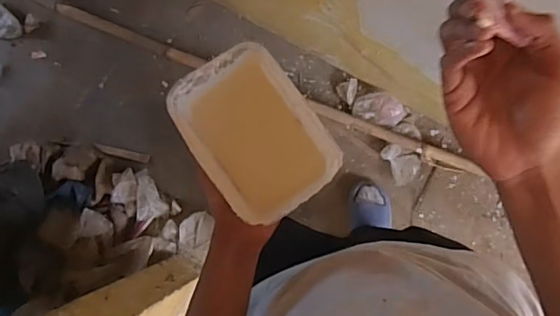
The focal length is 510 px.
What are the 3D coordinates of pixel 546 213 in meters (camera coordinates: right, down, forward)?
(0.198, 0.041, 0.379)

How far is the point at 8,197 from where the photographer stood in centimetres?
127.2

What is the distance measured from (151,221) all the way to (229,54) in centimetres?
108.9

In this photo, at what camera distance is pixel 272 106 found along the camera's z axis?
1.730 ft

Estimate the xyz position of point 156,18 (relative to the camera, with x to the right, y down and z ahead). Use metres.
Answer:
(-0.379, -0.426, 1.560)

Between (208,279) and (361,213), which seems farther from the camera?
(361,213)

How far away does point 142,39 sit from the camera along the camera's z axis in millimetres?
1552

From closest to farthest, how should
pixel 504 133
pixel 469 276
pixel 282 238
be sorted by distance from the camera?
pixel 504 133
pixel 469 276
pixel 282 238

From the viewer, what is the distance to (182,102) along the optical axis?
521mm

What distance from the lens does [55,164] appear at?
1469 mm

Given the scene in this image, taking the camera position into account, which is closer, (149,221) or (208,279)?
(208,279)

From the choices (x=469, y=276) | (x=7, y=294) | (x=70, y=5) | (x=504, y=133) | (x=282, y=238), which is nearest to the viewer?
(x=504, y=133)

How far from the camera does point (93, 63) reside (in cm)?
156.3

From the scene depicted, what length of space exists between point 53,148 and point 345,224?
90.1 centimetres

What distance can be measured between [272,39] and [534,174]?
4.025 ft

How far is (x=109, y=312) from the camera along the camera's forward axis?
0.982m

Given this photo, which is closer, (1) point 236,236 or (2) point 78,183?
(1) point 236,236

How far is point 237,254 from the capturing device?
50.5 cm

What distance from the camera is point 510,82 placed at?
378 mm

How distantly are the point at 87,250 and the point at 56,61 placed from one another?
1.947 ft

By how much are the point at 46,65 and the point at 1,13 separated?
0.200 metres

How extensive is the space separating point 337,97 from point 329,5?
1.776ft

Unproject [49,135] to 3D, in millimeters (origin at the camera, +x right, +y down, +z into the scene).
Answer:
(-714, -69, 1578)
